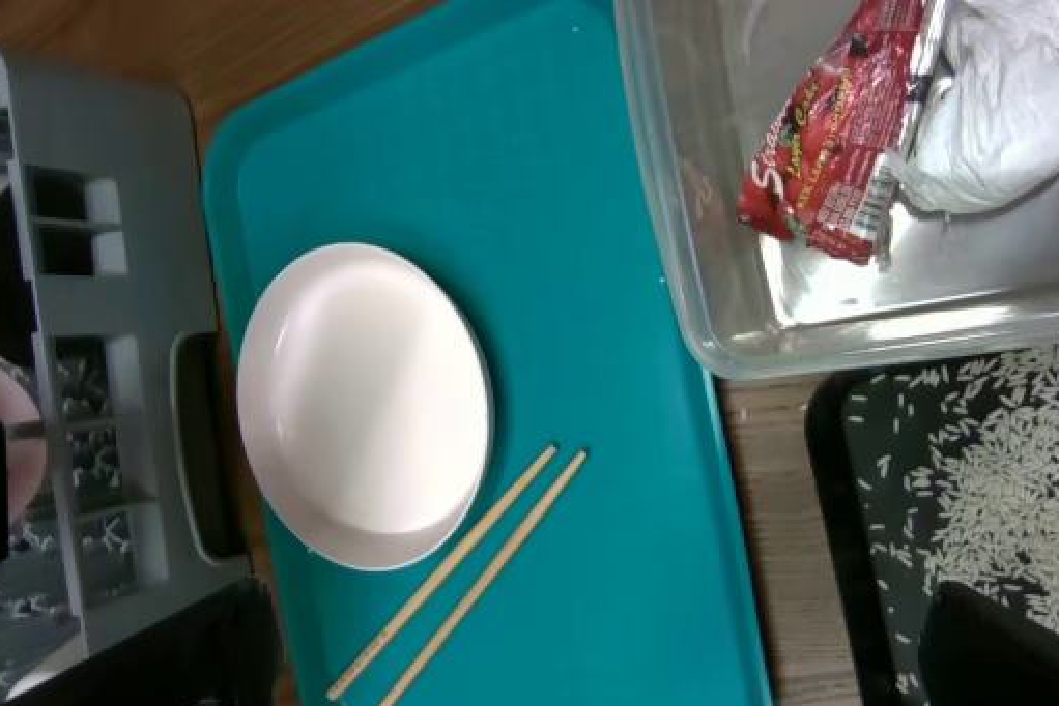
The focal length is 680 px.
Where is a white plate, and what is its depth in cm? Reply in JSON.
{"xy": [365, 400], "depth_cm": 40.4}
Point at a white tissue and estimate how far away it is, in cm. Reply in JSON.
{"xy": [1010, 123], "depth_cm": 22.5}
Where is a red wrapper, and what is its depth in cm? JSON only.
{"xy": [817, 189], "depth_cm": 27.1}
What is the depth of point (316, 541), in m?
0.411
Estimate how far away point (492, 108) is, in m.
0.356
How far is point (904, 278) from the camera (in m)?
0.281
